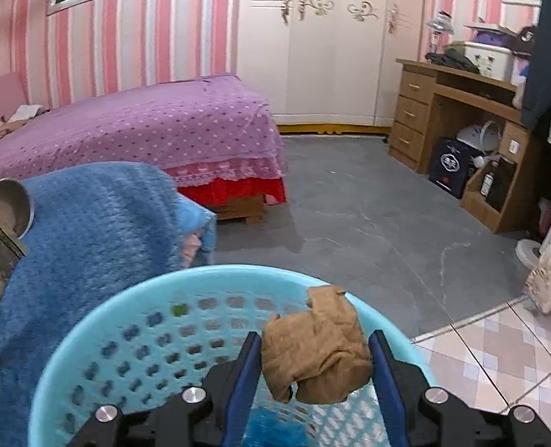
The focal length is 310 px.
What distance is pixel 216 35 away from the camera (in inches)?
95.76

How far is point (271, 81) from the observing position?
221.0cm

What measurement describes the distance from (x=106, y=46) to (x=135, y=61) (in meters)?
0.363

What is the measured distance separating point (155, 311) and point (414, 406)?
0.672 feet

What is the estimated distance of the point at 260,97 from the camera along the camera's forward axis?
1.076 m

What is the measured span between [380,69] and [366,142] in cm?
69.2

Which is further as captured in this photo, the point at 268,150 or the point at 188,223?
the point at 268,150

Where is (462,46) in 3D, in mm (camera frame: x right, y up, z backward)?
(1197, 1260, -1526)

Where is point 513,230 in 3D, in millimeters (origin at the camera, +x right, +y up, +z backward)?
(1209, 1, -1217)

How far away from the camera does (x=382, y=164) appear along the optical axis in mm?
1929

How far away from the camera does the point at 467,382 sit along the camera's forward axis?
596mm

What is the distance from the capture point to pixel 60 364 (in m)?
0.151

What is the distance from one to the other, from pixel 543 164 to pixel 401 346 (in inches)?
58.63

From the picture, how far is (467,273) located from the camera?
0.974 m

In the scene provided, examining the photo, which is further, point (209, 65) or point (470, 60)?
point (209, 65)

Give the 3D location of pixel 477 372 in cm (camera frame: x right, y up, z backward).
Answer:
(53.9, -39.4, -61.5)

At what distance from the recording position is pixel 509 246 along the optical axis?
112.7cm

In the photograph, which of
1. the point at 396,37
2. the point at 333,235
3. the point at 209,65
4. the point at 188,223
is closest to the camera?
the point at 188,223

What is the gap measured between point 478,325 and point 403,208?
2.474ft

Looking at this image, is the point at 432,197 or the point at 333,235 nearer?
the point at 333,235

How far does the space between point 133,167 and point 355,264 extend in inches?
31.93

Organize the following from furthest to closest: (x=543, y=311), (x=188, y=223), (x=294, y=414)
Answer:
(x=543, y=311) → (x=188, y=223) → (x=294, y=414)

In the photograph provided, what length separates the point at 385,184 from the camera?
1.642m
